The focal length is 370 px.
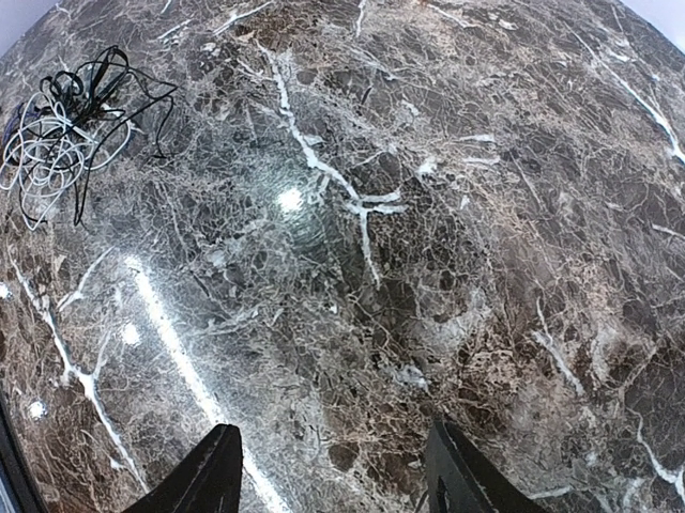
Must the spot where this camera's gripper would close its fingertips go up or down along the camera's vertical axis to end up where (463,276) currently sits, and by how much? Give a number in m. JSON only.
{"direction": "up", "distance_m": 0.042}

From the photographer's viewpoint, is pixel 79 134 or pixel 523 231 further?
pixel 79 134

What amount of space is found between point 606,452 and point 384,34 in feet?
1.056

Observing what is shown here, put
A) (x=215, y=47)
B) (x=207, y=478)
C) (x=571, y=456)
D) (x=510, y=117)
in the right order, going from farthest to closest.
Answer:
(x=215, y=47)
(x=510, y=117)
(x=571, y=456)
(x=207, y=478)

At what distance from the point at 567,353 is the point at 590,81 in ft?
0.670

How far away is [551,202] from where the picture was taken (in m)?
0.192

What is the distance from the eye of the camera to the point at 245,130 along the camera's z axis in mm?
240

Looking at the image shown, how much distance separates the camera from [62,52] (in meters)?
0.345

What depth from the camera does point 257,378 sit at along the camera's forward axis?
0.625 feet

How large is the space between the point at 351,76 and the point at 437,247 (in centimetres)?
13.8

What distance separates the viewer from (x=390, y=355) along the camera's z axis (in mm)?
184

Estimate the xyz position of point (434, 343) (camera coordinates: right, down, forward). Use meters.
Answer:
(0.053, 0.044, 0.182)

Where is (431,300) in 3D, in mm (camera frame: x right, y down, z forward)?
(52, 23, 188)

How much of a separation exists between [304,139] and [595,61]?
0.810 feet

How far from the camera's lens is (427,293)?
7.47 inches

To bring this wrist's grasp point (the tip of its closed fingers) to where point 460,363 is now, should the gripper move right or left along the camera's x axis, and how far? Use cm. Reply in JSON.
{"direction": "right", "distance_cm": 6.6}

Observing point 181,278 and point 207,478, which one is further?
point 181,278

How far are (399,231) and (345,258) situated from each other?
34 millimetres

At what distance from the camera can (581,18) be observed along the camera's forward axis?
23.0cm

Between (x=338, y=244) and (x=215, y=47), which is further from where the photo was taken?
(x=215, y=47)

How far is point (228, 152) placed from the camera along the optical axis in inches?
9.32

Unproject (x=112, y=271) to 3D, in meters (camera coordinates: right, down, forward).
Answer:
(-0.154, 0.010, 0.226)

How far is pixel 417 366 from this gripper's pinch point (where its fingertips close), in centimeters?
9.7

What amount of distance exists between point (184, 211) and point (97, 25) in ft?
1.192

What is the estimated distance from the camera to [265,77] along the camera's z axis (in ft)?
0.827

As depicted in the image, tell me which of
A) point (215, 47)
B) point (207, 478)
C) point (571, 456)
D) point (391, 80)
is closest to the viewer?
point (207, 478)

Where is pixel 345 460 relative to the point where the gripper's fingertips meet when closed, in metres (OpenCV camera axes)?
(0.006, 0.053, 0.078)
